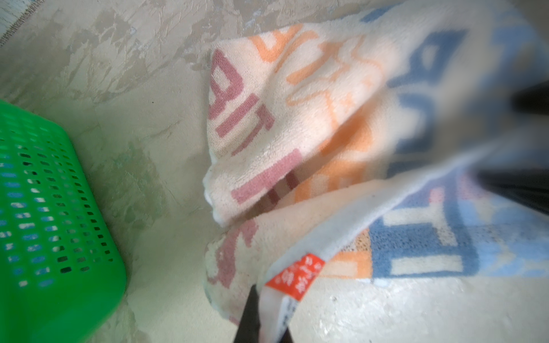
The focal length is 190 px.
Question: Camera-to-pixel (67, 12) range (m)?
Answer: 0.228 m

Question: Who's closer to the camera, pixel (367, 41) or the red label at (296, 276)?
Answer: The red label at (296, 276)

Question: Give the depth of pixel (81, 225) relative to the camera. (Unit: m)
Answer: 0.158 m

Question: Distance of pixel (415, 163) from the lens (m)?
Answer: 0.126 m

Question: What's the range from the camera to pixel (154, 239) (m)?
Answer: 0.180 m

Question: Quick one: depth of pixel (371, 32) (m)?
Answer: 0.113 m

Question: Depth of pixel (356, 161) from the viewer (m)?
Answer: 0.114 m

